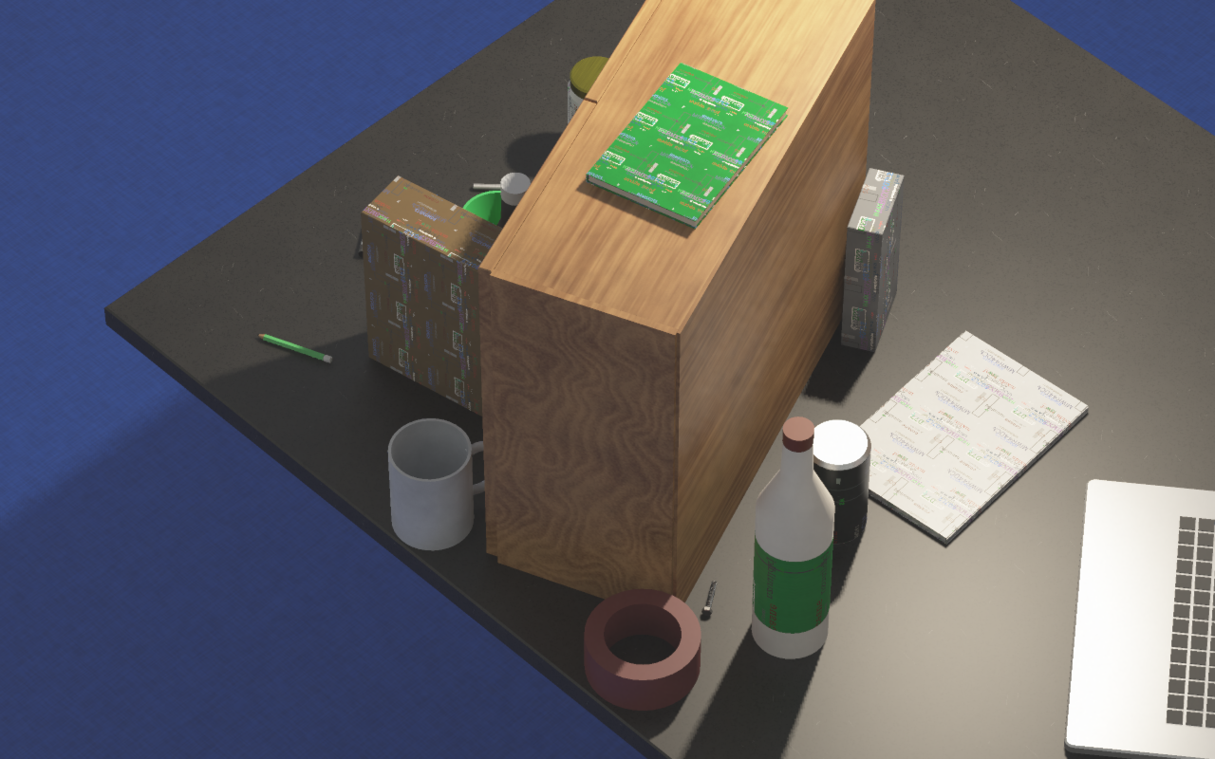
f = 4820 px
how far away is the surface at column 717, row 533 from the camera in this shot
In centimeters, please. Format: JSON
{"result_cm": 482}

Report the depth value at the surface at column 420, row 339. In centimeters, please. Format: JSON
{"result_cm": 492}

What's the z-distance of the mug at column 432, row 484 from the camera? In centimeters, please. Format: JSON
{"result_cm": 475}

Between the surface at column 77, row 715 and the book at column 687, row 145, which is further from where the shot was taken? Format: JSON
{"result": "surface at column 77, row 715"}

